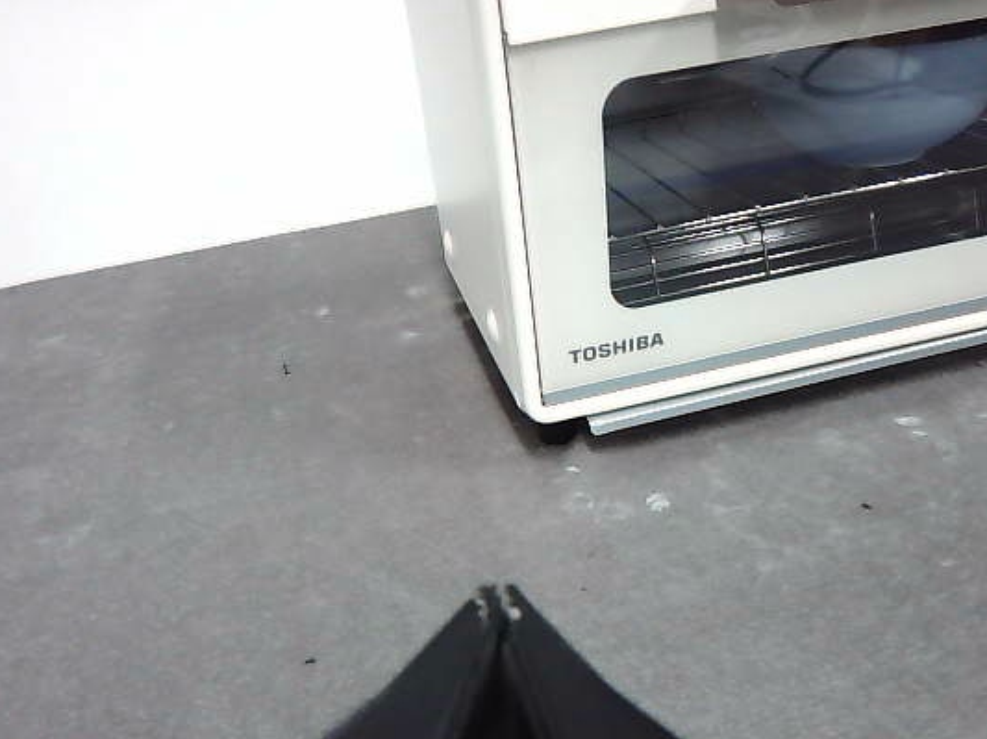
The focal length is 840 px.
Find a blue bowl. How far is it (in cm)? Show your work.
Position in the image: (860, 104)
Endpoints: (886, 42), (900, 163)
Size in pixels = sqrt((900 - 886)^2 + (163 - 42)^2) = 122 px
Actual size ≈ 4.8 cm
Depth = focal length * actual size / size in pixels = 840 * 4.8 / 122 = 33.0 cm
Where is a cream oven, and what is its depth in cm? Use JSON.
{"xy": [856, 206], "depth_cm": 34.6}
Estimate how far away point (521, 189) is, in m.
0.309
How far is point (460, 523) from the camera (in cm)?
35.2
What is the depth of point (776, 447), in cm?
37.1
